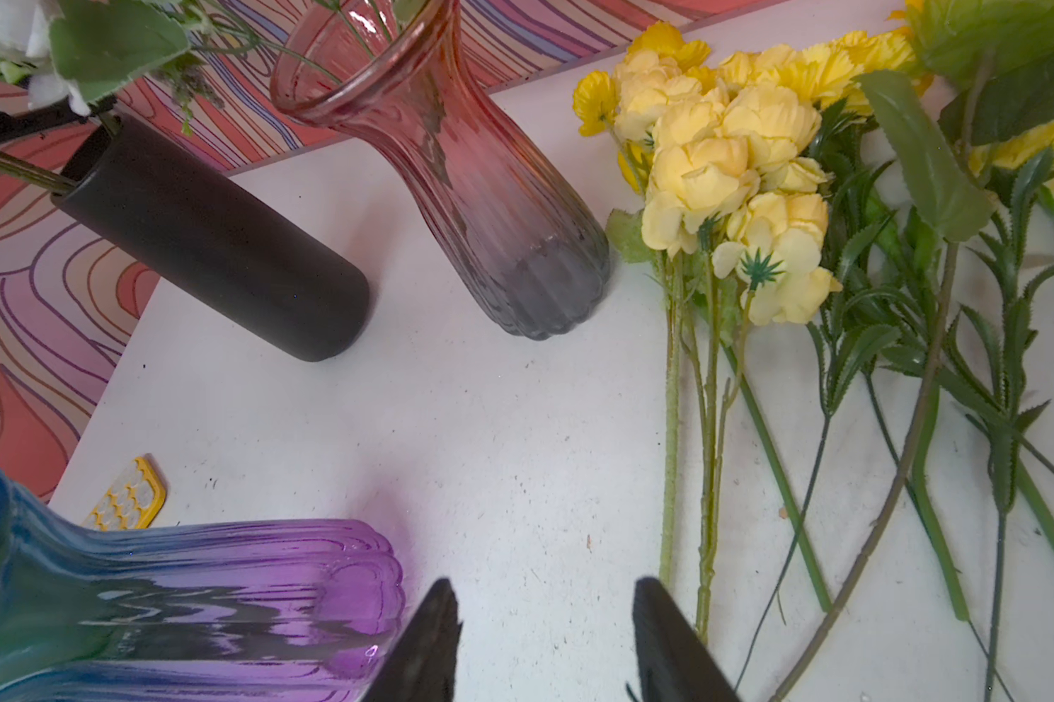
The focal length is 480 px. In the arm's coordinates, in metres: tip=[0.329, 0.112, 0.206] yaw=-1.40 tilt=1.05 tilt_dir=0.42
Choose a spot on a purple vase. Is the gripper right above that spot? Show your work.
Purple vase: at (216, 616)
Going straight down, the gripper lands at: (690, 623)
Gap right in the image ~ -0.207 m
Gap up in the image ~ -0.001 m
Image right, in the arm's axes = (cos(yaw), sin(yaw)) = (cos(-1.40), sin(-1.40)) = (0.170, -0.985)
Image up, in the arm's axes = (-sin(yaw), cos(yaw)) = (0.985, 0.170)
Move = gap right * image right + gap up * image up = -0.207 * (0.170, -0.985) + (-0.001) * (0.985, 0.170) = (-0.036, 0.204) m
Goal = tip + move = (0.329, 0.112) + (-0.036, 0.204) = (0.293, 0.316) m
Distance to move = sqrt((-0.036)**2 + 0.204**2) = 0.207 m
Lined up (within 0.02 m)? 0.207 >= 0.02, so no
